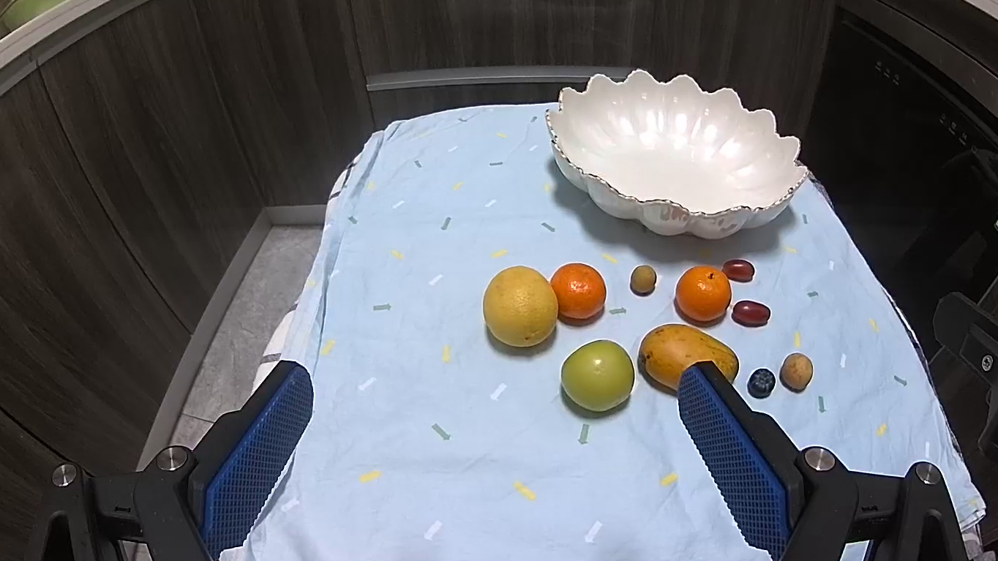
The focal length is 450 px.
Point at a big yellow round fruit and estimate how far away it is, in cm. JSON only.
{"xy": [519, 299], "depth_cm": 30.4}
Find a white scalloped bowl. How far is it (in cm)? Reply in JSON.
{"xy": [677, 157], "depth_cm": 50.2}
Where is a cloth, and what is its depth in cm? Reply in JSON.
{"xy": [449, 524], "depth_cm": 23.1}
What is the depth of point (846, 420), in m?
0.244
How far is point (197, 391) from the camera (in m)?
0.800
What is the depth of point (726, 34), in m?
0.751
